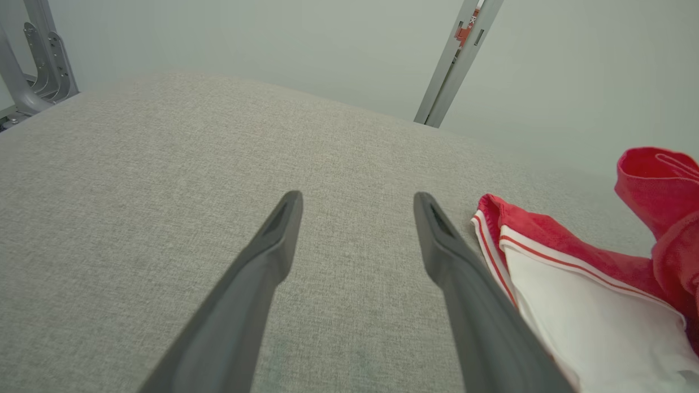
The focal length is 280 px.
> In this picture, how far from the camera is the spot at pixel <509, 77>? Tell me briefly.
The distance from the camera to the spot at pixel <509, 77> is 65.3cm.
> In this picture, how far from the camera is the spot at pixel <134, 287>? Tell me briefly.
The distance from the camera to the spot at pixel <134, 287> is 16.0cm.
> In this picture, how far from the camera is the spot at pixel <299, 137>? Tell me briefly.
The distance from the camera to the spot at pixel <299, 137> is 30.5cm.
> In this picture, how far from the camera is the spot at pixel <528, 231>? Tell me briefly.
The distance from the camera to the spot at pixel <528, 231> is 23.9cm.
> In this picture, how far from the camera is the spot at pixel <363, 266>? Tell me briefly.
The distance from the camera to the spot at pixel <363, 266> is 20.3cm.
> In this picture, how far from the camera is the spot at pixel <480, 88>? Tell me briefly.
The distance from the camera to the spot at pixel <480, 88> is 67.7cm.
